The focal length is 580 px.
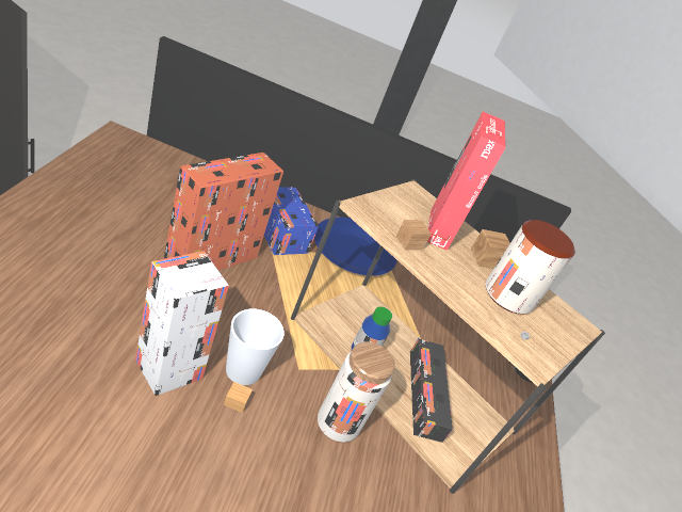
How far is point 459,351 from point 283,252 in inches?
14.99

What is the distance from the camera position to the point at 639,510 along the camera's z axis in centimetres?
206.7

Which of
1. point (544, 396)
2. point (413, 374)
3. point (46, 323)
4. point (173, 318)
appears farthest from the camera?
point (413, 374)

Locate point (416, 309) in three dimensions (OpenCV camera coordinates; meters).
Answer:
(0.146, 0.105, 1.127)

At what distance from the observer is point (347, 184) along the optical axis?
148.1 cm

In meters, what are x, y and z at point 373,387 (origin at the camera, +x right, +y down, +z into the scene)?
(0.043, 0.173, 0.762)

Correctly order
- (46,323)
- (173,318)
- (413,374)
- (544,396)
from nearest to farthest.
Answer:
(173,318)
(46,323)
(544,396)
(413,374)

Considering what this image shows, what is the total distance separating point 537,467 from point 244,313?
1.734 ft

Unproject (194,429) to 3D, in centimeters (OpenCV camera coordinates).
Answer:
(-19.8, 23.4, 78.4)

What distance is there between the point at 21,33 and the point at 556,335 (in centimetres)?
145.9

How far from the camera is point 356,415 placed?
798 millimetres

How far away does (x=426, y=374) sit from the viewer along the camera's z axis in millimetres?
937

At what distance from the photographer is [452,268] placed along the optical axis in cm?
81.4

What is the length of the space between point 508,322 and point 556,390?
1.839 metres

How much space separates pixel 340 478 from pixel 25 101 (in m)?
1.377

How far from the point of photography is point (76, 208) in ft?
3.392

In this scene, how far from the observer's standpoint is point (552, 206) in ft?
4.561

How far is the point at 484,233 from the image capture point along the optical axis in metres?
0.839

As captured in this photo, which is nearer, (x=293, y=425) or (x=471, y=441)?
(x=293, y=425)

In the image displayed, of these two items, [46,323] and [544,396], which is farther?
[544,396]

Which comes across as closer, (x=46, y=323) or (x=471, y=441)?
(x=46, y=323)

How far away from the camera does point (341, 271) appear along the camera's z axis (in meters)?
1.142

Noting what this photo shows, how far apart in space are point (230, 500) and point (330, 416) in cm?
17.3
